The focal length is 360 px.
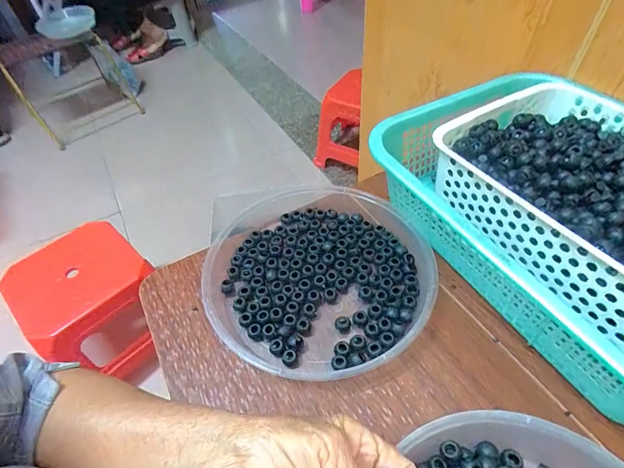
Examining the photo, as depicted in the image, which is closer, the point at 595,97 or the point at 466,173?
the point at 466,173

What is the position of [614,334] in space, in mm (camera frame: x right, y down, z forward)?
(243, 81, 293)

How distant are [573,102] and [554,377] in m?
0.324

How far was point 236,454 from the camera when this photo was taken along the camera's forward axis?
7.97 inches

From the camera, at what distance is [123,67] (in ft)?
6.817

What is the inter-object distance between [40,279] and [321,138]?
980 millimetres

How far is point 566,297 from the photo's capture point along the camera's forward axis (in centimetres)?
31.8

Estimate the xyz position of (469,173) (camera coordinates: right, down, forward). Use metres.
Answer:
(0.154, -0.059, 0.356)

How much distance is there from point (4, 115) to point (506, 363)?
2.901 metres

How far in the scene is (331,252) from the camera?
417 mm

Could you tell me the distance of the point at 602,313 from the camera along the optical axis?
294 millimetres

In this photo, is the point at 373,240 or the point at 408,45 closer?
the point at 373,240

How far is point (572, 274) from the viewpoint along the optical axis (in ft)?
0.988

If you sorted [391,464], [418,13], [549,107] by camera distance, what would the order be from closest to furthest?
1. [391,464]
2. [549,107]
3. [418,13]

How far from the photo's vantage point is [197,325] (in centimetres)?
38.0

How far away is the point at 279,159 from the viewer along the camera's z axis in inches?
67.09

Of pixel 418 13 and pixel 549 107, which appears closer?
pixel 549 107

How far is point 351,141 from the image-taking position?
1.650m

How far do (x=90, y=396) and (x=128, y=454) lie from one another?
60mm

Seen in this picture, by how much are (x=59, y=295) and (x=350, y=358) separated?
2.366 ft

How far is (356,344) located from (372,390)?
42 mm

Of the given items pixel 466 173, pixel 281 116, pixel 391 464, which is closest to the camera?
pixel 391 464

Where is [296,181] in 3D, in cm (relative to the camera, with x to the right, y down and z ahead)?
(-7.7, -25.5, 176.2)
